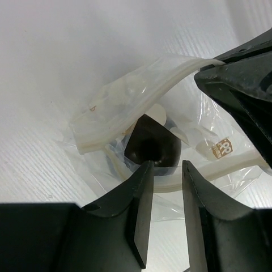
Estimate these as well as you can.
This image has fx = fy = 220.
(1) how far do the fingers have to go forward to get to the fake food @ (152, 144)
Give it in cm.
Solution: 2.0 cm.
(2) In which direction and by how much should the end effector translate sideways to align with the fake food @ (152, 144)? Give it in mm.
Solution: 12 mm to the left.
